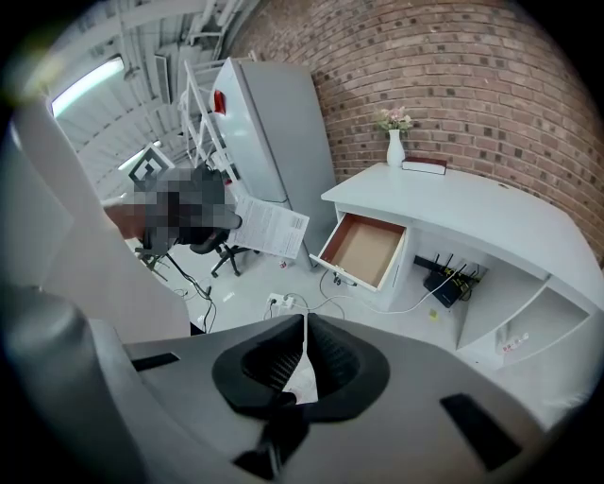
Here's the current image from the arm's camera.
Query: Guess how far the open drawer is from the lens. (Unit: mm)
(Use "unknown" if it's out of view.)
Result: I'd estimate 675 millimetres.
